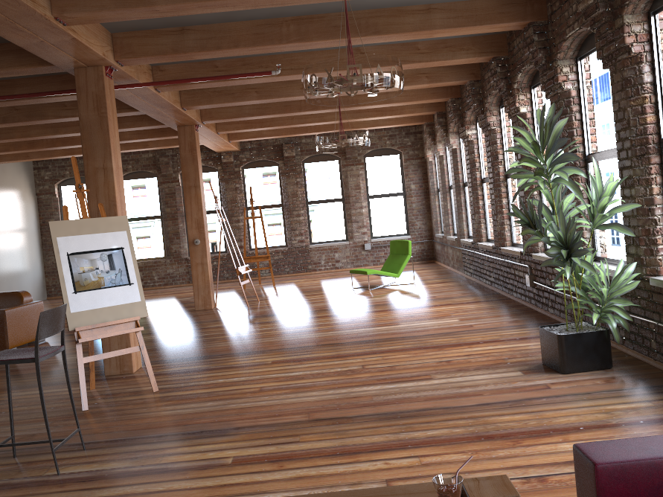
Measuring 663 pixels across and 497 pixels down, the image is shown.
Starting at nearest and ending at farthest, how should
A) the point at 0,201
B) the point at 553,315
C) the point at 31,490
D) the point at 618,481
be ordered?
the point at 618,481 → the point at 31,490 → the point at 553,315 → the point at 0,201

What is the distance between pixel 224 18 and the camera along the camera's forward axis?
6325 mm

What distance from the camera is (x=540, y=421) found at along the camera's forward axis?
4.12m

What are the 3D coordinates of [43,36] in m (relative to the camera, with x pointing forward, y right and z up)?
(5.40, -2.38, 1.75)

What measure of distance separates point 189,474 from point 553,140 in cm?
348

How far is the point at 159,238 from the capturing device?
1598cm

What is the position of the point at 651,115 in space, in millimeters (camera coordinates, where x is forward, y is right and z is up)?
(4955, 2436, 1011)

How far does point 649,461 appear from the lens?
1.97m

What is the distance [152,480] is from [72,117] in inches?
276

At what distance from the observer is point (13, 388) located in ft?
21.4

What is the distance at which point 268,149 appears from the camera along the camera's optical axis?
617 inches

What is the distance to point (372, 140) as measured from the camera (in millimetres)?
15674

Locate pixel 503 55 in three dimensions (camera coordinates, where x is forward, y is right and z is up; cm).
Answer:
(794, 210, 236)

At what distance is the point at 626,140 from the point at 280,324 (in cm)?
510

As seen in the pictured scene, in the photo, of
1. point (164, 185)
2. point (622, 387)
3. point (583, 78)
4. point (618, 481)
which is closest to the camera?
point (618, 481)

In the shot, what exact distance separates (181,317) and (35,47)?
5533mm

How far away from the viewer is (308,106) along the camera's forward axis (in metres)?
10.9

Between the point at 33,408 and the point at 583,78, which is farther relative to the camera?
the point at 583,78

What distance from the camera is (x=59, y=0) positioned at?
5.02 metres

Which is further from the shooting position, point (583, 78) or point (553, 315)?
point (553, 315)

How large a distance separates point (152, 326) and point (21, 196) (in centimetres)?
720

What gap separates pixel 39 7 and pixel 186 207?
6.26 meters

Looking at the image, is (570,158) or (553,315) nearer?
(570,158)
